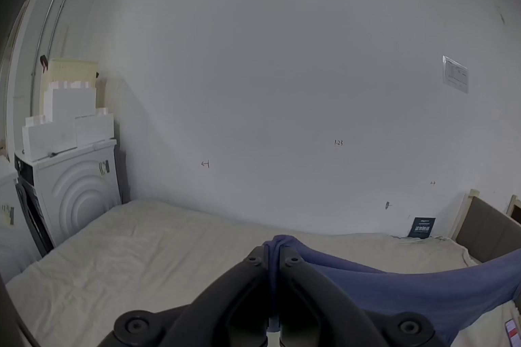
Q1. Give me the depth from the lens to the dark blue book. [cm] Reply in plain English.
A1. The dark blue book sits about 89.6cm away.

